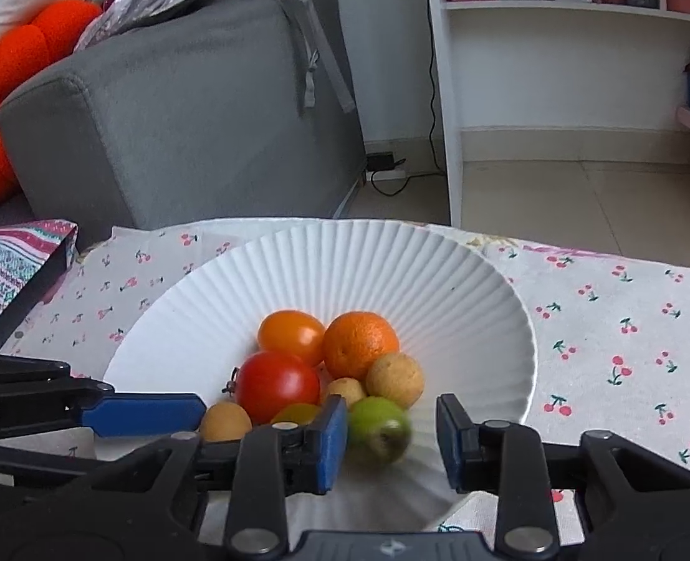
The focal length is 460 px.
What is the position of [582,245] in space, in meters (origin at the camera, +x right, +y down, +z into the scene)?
(0.467, -0.073, 0.831)

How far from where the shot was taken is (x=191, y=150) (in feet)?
1.638

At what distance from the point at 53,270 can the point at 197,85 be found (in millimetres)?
263

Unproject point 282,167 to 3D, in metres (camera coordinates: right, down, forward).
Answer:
(-0.101, -0.179, 0.717)

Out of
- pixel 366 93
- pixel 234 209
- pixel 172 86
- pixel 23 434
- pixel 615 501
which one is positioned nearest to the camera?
pixel 615 501

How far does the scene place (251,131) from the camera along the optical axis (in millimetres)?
620

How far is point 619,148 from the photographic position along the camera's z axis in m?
1.051

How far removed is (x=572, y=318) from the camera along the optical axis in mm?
236

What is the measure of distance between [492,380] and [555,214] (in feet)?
2.847

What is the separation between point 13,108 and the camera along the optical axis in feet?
1.232

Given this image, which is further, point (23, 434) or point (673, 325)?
point (673, 325)

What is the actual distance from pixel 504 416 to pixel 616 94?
1170mm

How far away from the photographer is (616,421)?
0.598 feet

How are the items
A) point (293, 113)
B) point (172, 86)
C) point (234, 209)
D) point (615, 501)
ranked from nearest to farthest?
point (615, 501), point (172, 86), point (234, 209), point (293, 113)

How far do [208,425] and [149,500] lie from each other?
0.410 feet

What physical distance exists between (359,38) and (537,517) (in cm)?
116.2

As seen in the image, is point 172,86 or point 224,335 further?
point 172,86

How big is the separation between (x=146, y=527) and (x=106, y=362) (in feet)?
0.908

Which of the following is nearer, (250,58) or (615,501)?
(615,501)

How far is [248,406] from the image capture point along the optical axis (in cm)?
19.8

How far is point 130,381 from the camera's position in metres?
0.217

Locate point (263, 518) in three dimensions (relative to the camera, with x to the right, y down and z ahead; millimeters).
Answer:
(-13, 35, 62)

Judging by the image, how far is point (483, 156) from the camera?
1177 millimetres
